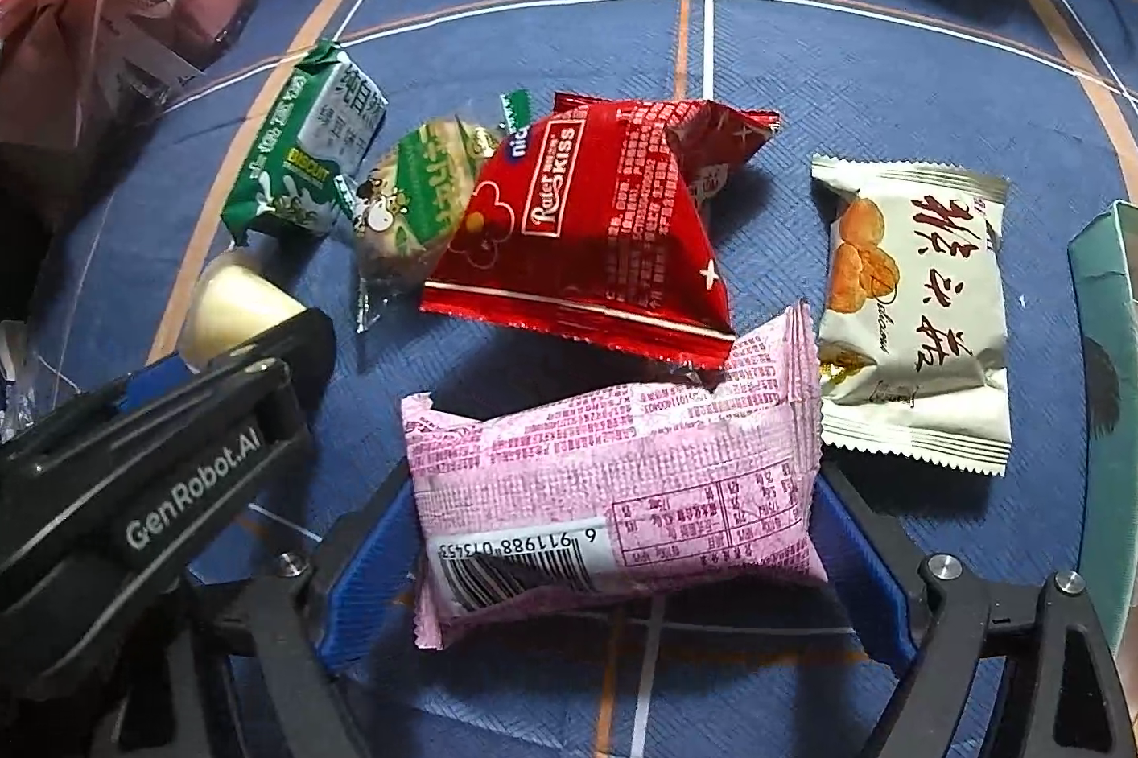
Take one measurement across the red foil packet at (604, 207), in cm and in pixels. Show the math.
Physical size ≈ 5.4 cm
Edges: (572, 340), (631, 100)
Size in pixels = √((631 − 572)² + (340 − 100)²) = 247 px
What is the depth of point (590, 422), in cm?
9.4
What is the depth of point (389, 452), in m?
0.132
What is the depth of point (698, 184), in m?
0.125
